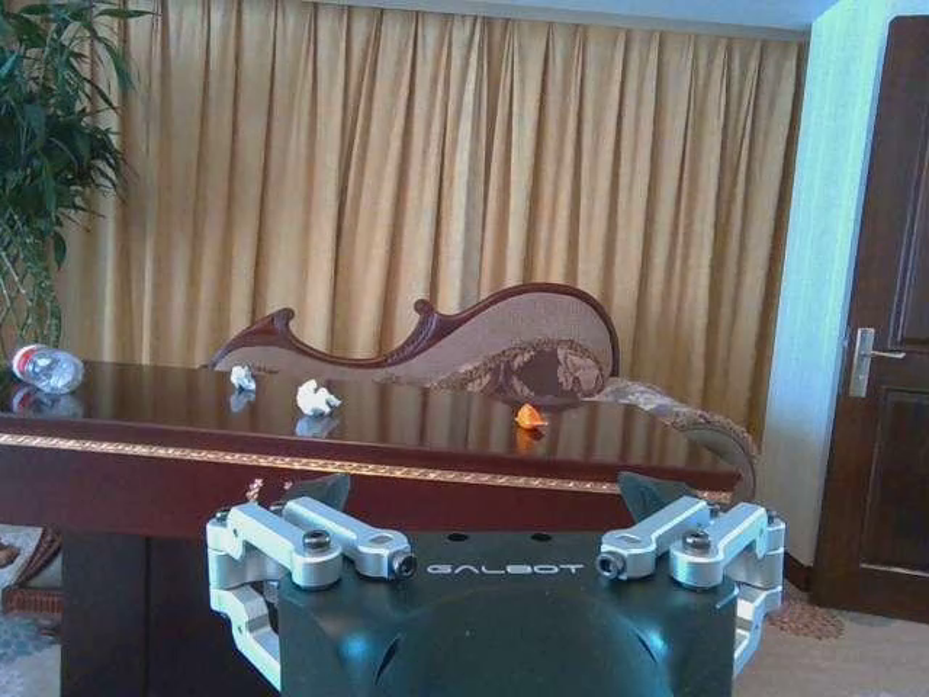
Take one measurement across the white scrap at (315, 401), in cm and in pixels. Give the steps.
Physical span: about 5.5 cm
Opposite edges: (300, 389), (329, 412)
Span in pixels = sqrt((329 - 300)^2 + (412 - 389)^2) = 37 px
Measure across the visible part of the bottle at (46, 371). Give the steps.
Physical span: about 6.4 cm
Opposite edges: (40, 390), (54, 348)
Span in pixels = sqrt((54 - 40)^2 + (390 - 348)^2) = 44 px
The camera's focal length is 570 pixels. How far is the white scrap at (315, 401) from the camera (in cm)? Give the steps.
Distance from the camera = focal length * physical span / span in pixels = 570 * 5.5 / 37 = 84.7 cm
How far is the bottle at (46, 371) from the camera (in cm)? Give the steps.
Distance from the camera = focal length * physical span / span in pixels = 570 * 6.4 / 44 = 82.9 cm
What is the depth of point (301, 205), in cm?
281.9
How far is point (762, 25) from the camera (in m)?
2.536
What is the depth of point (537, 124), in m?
2.805
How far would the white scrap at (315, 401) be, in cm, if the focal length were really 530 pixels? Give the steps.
Distance from the camera = focal length * physical span / span in pixels = 530 * 5.5 / 37 = 78.8 cm
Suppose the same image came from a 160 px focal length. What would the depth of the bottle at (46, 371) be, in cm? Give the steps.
Distance from the camera = focal length * physical span / span in pixels = 160 * 6.4 / 44 = 23.3 cm
